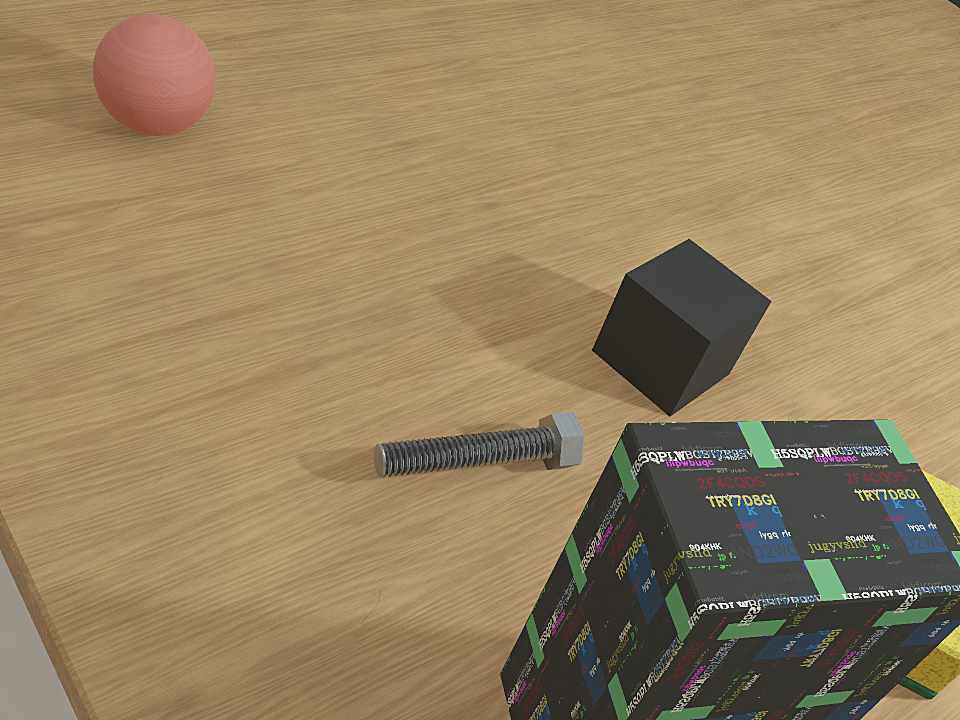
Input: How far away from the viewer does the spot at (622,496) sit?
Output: 13.1 in.
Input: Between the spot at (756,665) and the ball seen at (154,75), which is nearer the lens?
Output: The spot at (756,665).
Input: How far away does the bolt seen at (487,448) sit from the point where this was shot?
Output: 19.7 in.
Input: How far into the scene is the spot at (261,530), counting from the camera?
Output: 18.1 in.
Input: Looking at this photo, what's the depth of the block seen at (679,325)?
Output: 21.2 in.
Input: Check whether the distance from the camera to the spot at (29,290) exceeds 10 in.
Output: Yep.
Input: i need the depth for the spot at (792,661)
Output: 12.7 in.
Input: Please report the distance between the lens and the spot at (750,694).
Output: 13.2 in.
